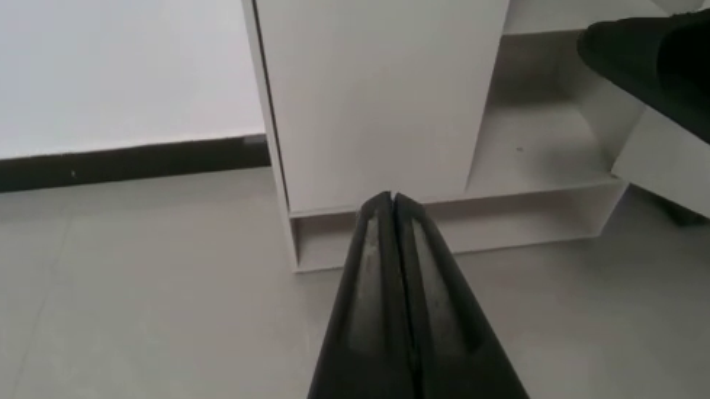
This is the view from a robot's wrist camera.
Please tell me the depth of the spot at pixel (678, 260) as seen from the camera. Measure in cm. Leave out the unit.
63.1
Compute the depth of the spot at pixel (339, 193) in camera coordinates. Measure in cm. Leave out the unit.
52.0
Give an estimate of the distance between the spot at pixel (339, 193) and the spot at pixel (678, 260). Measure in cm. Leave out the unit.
47.3
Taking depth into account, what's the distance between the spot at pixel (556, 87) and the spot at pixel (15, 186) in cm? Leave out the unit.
77.4
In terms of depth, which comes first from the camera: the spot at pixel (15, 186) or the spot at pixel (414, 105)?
spot at pixel (414, 105)
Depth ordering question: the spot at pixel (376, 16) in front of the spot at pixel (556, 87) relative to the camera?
Yes
